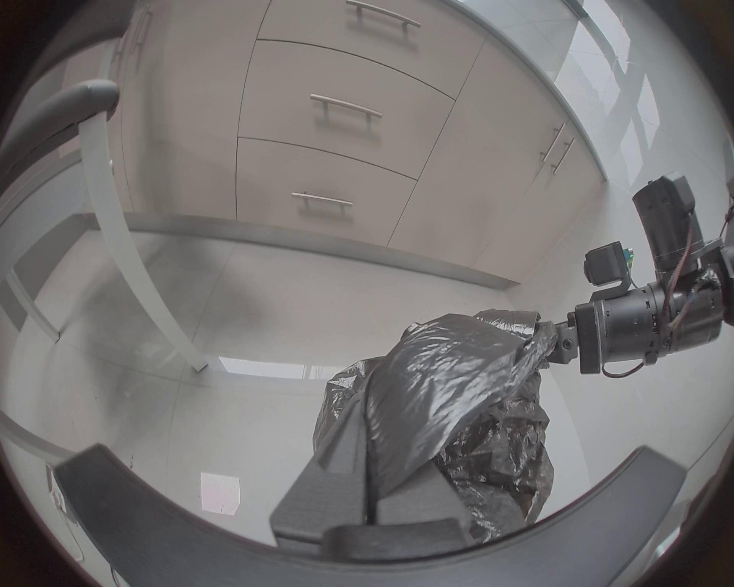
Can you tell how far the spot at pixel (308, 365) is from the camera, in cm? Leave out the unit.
40.3
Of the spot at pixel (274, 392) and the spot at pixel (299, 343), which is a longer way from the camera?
spot at pixel (299, 343)
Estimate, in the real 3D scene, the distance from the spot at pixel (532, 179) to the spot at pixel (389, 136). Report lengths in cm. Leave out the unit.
48.5
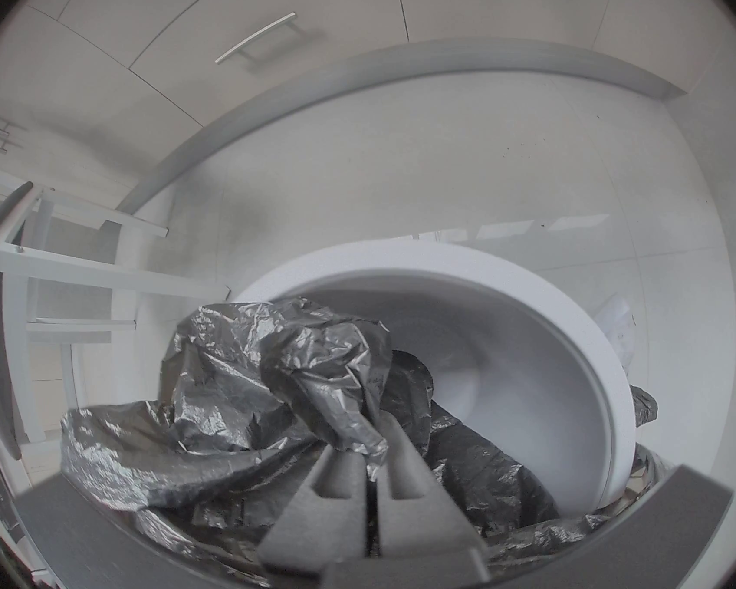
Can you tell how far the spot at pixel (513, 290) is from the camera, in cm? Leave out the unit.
6.7
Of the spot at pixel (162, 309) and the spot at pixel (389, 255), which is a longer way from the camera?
spot at pixel (162, 309)
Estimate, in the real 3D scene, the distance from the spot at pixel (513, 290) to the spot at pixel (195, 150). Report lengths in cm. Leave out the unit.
77.9
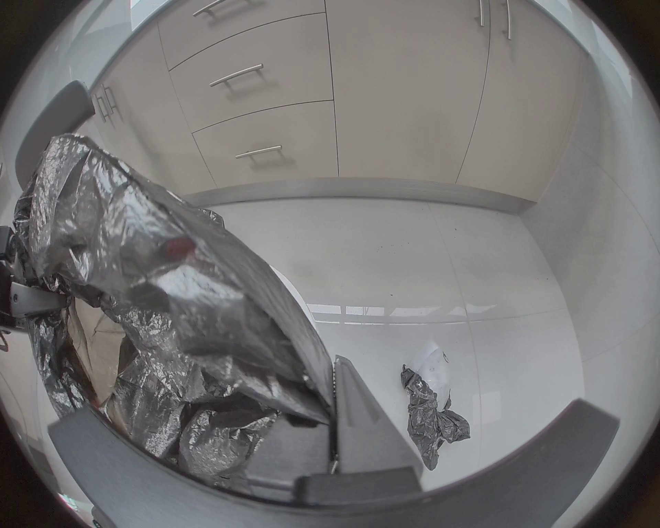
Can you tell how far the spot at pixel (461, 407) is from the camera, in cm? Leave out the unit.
23.5
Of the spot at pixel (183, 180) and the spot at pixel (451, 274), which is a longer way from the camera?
spot at pixel (183, 180)
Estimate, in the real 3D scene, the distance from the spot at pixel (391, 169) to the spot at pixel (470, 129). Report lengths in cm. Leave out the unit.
25.6
